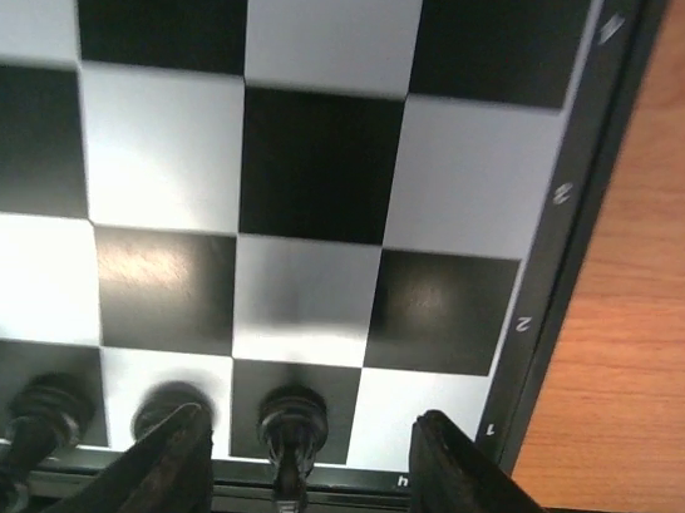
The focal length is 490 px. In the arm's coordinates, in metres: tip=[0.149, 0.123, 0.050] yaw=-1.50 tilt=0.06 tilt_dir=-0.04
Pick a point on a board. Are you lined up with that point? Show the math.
Board: pixel (238, 181)
Spot straight below the gripper: (316, 362)
Gap right in the image ≈ -0.016 m
Gap up in the image ≈ 0.044 m
Image right, in the arm's axes = (cos(yaw), sin(yaw)) = (cos(-1.50), sin(-1.50)) = (0.071, -0.997)
Image up, in the arm's axes = (-sin(yaw), cos(yaw)) = (0.997, 0.071)
Move = gap right * image right + gap up * image up = -0.016 * (0.071, -0.997) + 0.044 * (0.997, 0.071) = (0.043, 0.019) m
New position = tip + move = (0.149, 0.123) + (0.043, 0.019) = (0.192, 0.142) m
Length of the move = sqrt(0.043^2 + 0.019^2) = 0.047 m
Lined up (within 0.02 m)? 0.047 >= 0.02, so no
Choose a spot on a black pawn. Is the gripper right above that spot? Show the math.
Black pawn: pixel (294, 429)
Spot straight below the gripper: (316, 362)
Gap right in the image ≈ -0.005 m
Gap up in the image ≈ -0.014 m
Image right, in the arm's axes = (cos(yaw), sin(yaw)) = (cos(-1.50), sin(-1.50)) = (0.071, -0.997)
Image up, in the arm's axes = (-sin(yaw), cos(yaw)) = (0.997, 0.071)
Move = gap right * image right + gap up * image up = -0.005 * (0.071, -0.997) + (-0.014) * (0.997, 0.071) = (-0.014, 0.004) m
New position = tip + move = (0.149, 0.123) + (-0.014, 0.004) = (0.135, 0.127) m
Length of the move = sqrt((-0.014)^2 + 0.004^2) = 0.015 m
Lined up (within 0.02 m)? 0.015 < 0.02, so yes
